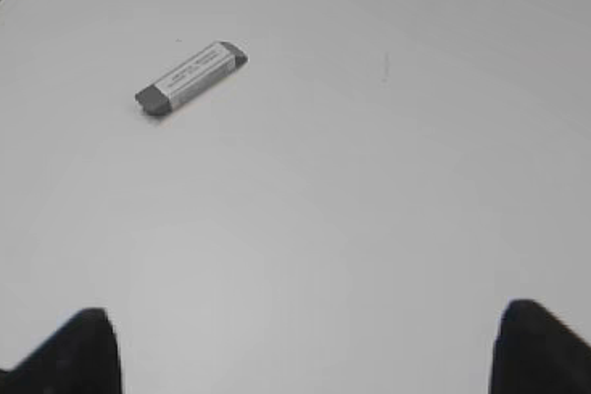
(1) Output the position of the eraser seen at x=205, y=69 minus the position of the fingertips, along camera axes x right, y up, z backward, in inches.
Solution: (-2.3, 3.8, -11.7)
